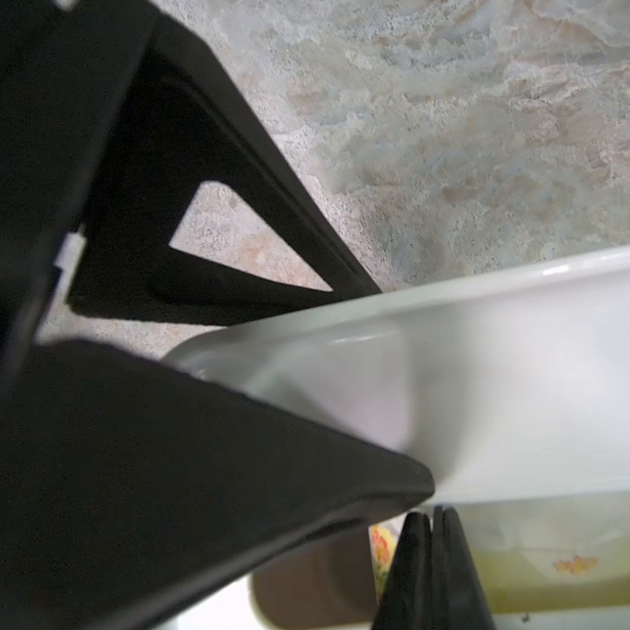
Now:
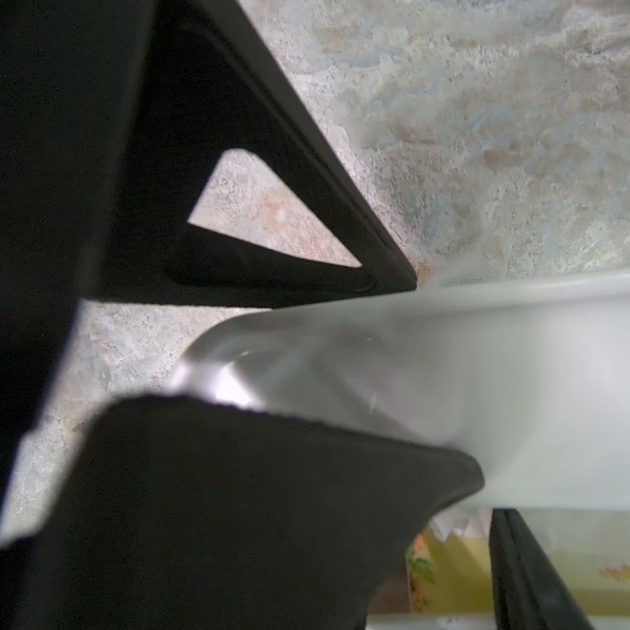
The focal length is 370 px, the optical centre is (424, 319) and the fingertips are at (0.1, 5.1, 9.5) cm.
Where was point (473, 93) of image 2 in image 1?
[430, 139]
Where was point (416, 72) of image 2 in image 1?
[379, 125]
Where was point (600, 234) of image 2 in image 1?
[553, 254]
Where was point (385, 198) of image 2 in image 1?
[355, 236]
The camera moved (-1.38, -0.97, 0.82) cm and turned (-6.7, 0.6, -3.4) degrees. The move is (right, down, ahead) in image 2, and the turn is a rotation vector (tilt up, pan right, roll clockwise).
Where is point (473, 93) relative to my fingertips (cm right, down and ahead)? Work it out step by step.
Match in image 1: (430, 139)
Lens distortion: small
Without the rotation = (430, 139) rotated by (6.7, -0.6, 3.4) degrees = (439, 83)
Shift in x = 439 - 473 = -34 px
Pixels from centre = 439 - 424 = 15 px
Depth = (focal length × move right - pixels from centre × move ahead) / shift = (370 × (-1.38) - 15 × 0.82) / (-34) = (-510.6 - 12.3) / (-34) = -522.9 / (-34) = 15.4 cm
Right of the camera ≈ 2.0 cm
Down from the camera ≈ -8.8 cm
Offset = (right, down, depth) - fingertips = (2.0, -8.8, 15.4) - (0.1, 5.1, 9.5) = (1.9, -13.9, 5.9) cm
Between the fingers? no
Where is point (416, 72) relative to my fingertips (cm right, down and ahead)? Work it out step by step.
Match in image 1: (379, 125)
Lens distortion: small
Without the rotation = (379, 125) rotated by (6.7, -0.6, 3.4) degrees = (385, 63)
Shift in x = 385 - 416 = -31 px
Pixels from centre = 385 - 424 = -39 px
Depth = (focal length × move right - pixels from centre × move ahead) / shift = (370 × (-1.38) - (-39) × 0.82) / (-31) = (-510.6 - (-31.98)) / (-31) = -478.62 / (-31) = 15.4 cm
Right of the camera ≈ -0.4 cm
Down from the camera ≈ -9.5 cm
Offset = (right, down, depth) - fingertips = (-0.4, -9.5, 15.4) - (0.1, 5.1, 9.5) = (-0.5, -14.6, 5.9) cm
Between the fingers? no
